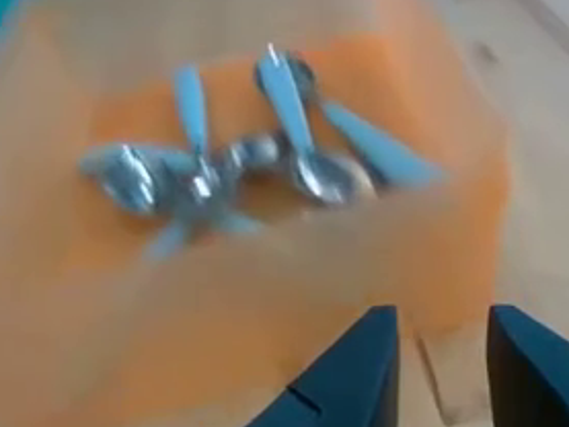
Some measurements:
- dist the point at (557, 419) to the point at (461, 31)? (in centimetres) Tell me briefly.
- Roughly 32.2 cm.
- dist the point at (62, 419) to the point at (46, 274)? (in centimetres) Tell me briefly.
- Roughly 7.9 cm.
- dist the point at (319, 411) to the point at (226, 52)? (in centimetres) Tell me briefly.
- Roughly 36.6 cm.
